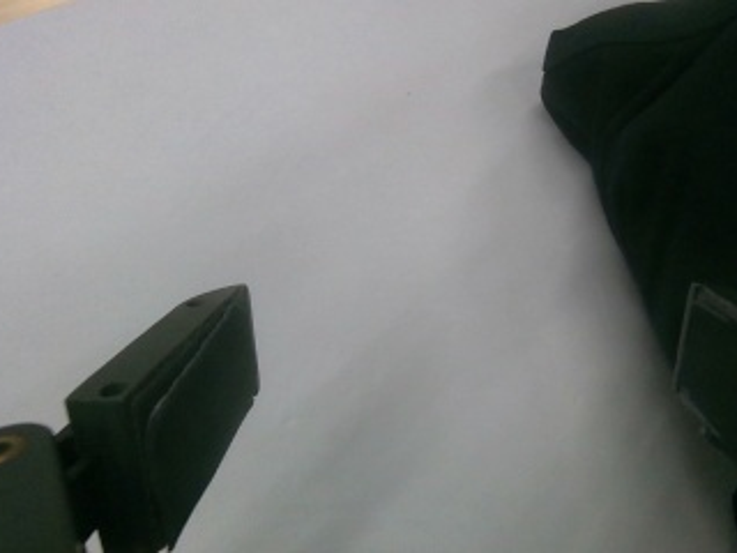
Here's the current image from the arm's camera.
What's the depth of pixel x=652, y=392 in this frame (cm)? 16.4 cm
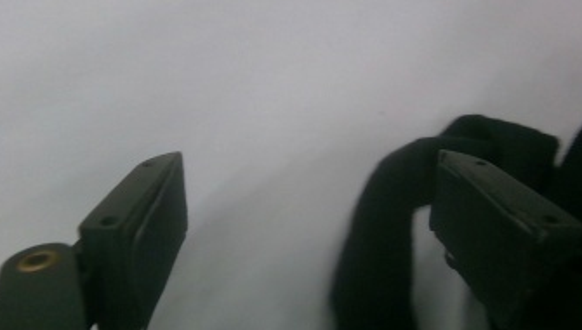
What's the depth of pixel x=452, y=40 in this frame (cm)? 18.7 cm
